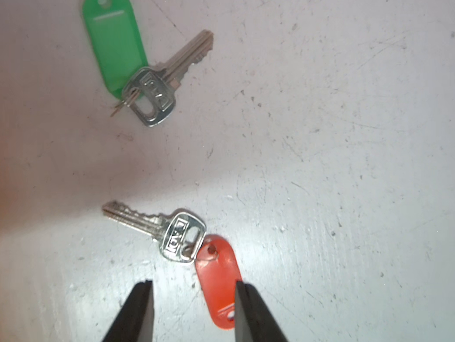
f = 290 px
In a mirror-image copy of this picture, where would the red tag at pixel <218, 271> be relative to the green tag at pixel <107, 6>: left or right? left
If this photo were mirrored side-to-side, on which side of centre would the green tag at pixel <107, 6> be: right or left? right
